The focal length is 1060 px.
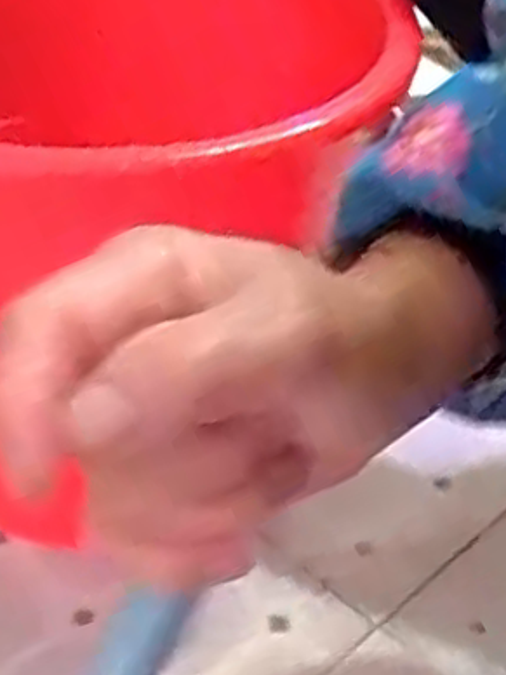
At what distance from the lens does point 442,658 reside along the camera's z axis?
538 millimetres

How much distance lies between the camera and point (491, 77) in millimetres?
306

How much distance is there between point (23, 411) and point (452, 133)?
0.503 ft

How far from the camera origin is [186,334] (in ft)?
0.746

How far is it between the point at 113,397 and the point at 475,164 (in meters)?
0.138

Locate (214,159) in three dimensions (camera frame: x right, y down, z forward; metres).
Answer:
(-0.014, -0.065, 0.397)

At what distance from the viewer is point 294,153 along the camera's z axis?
1.357 feet

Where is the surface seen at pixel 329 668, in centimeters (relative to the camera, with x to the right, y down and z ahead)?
(3.9, 17.0, 53.0)

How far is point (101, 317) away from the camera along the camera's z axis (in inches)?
8.91

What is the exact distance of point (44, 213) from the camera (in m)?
0.382

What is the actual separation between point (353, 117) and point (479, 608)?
0.274 m

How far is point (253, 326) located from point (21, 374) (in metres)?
0.050

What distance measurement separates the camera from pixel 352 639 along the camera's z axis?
541 mm

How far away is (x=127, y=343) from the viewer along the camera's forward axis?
225mm

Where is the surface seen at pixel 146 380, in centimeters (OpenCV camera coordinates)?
(-2.2, 0.9, 22.0)

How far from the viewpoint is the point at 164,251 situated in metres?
0.242
